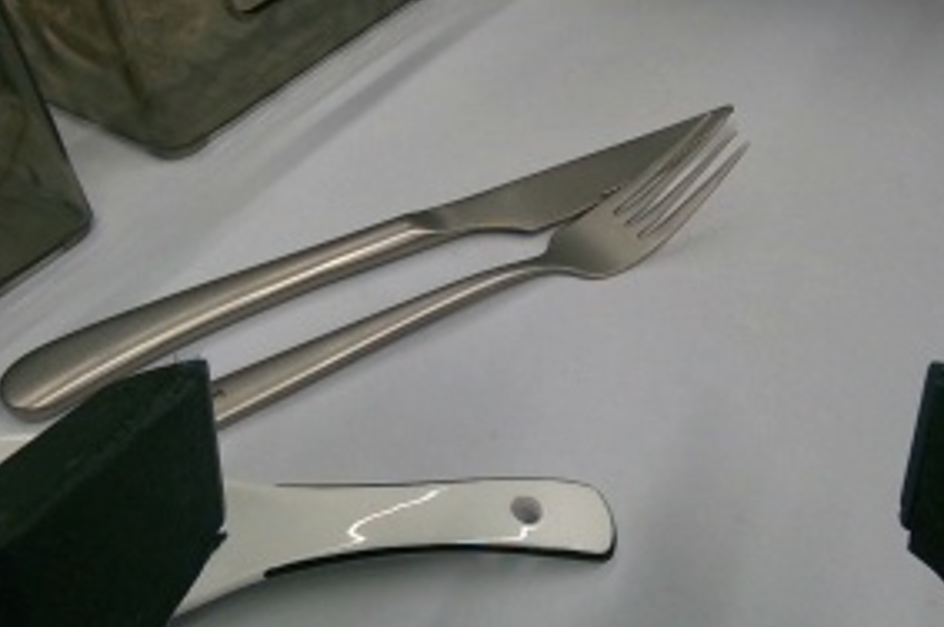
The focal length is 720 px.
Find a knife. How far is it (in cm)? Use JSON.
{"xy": [105, 348], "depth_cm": 17.3}
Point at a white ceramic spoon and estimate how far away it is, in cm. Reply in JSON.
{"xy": [298, 525], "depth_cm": 15.0}
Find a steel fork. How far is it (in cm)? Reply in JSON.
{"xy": [602, 245], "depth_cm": 20.8}
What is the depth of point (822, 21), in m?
0.31
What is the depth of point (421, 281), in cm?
19.8
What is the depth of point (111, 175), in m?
0.22
